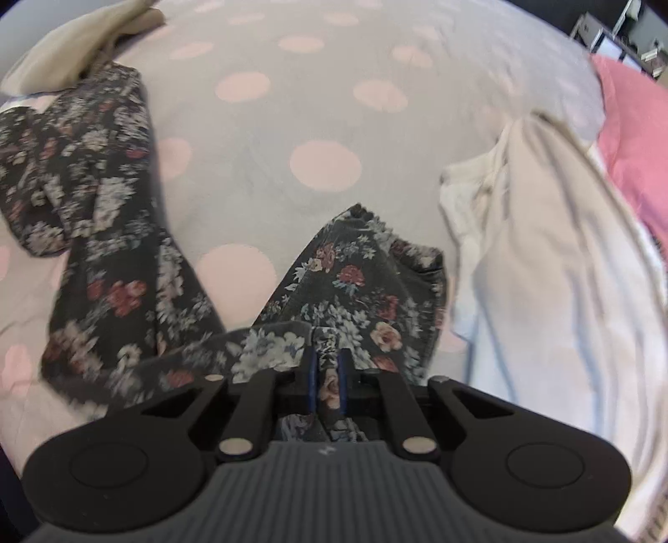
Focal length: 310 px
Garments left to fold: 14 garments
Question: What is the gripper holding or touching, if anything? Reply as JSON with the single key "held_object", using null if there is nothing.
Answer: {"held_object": "dark floral fabric"}

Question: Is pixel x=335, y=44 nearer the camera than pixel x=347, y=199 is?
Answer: Nope.

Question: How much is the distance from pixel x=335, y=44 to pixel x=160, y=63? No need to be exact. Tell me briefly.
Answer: Roughly 26 cm in a straight line.

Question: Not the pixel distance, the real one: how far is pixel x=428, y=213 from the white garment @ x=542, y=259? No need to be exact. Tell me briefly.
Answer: roughly 11 cm

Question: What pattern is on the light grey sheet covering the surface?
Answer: Pink polka dots

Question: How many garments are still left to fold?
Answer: There are 14 garments left to fold.

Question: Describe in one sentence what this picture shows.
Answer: A black gripper pinches a dark floral piece of fabric on a spotted bed-like surface, with pale cloth and something pink on the right and a beige cloth at the upper left.

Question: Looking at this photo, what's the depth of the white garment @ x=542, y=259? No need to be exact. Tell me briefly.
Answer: It's 19 cm away.

